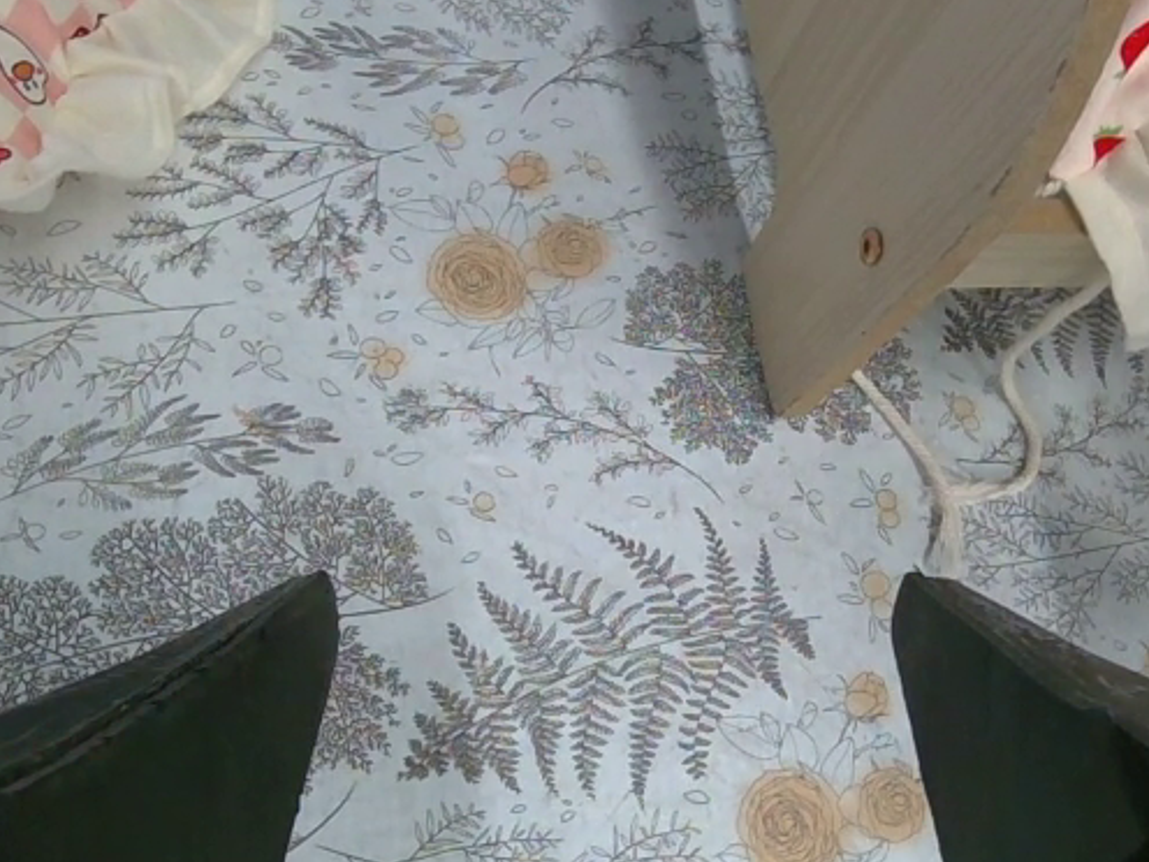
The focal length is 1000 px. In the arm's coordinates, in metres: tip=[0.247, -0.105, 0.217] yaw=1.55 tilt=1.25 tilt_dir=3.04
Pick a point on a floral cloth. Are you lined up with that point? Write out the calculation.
Floral cloth: at (362, 358)
Going straight down, the gripper lands at: (471, 744)
Gap right in the image ~ -0.049 m
Gap up in the image ~ 0.138 m
Image right, in the arm's axes = (cos(yaw), sin(yaw)) = (cos(1.55), sin(1.55)) = (0.021, 1.000)
Image up, in the arm's axes = (-sin(yaw), cos(yaw)) = (-1.000, 0.021)
Move = gap right * image right + gap up * image up = -0.049 * (0.021, 1.000) + 0.138 * (-1.000, 0.021) = (-0.139, -0.046) m
Target = tip + move = (0.247, -0.105) + (-0.139, -0.046) = (0.108, -0.151) m
Distance to move = sqrt((-0.139)**2 + (-0.046)**2) = 0.146 m
Lined up (within 0.02 m)? 0.146 >= 0.02, so no
